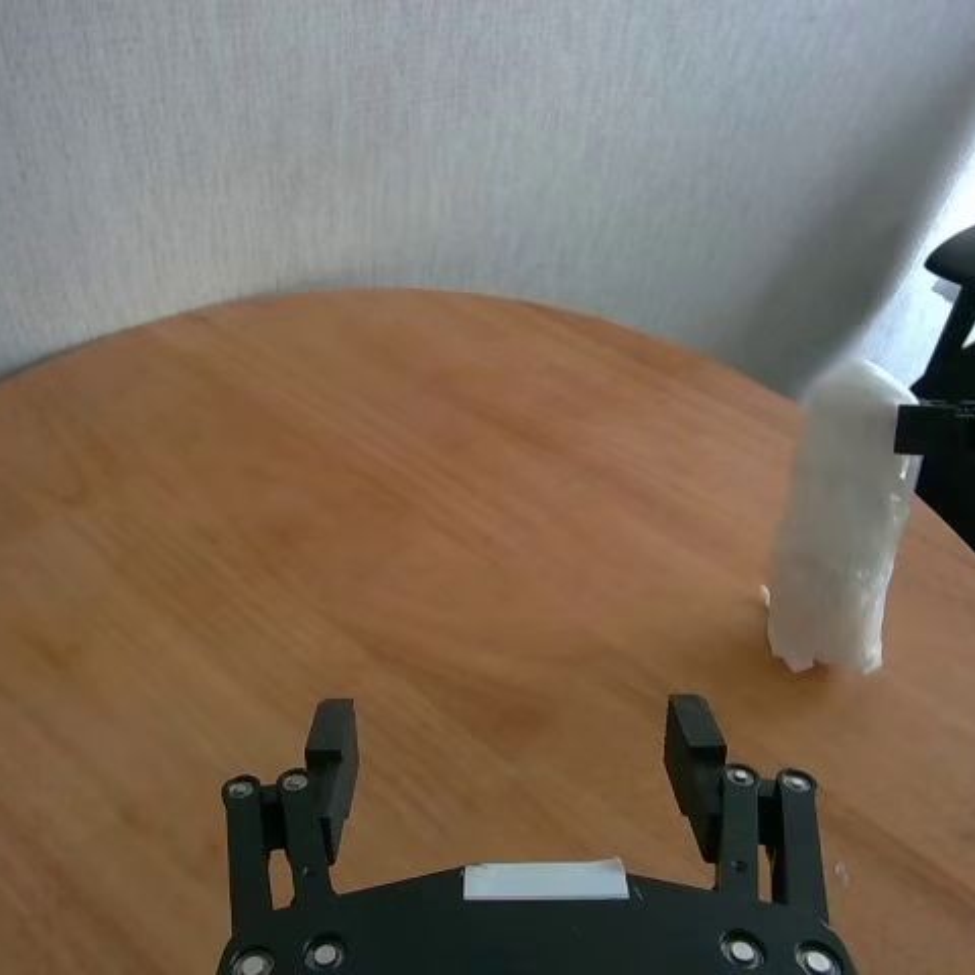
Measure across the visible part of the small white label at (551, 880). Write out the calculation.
Actual size ≈ 2.3 cm
Edges: (464, 880), (626, 880)
Size in pixels = 626 − 464 = 162 px
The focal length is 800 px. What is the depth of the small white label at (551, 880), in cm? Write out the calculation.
Depth = focal length × actual size / size in pixels = 800 × 2.3 / 162 = 11.4 cm
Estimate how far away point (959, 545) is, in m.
0.417
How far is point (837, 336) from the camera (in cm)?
119.5
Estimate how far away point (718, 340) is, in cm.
97.5
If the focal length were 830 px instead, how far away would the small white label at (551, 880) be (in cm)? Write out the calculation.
Depth = focal length × actual size / size in pixels = 830 × 2.3 / 162 = 11.8 cm
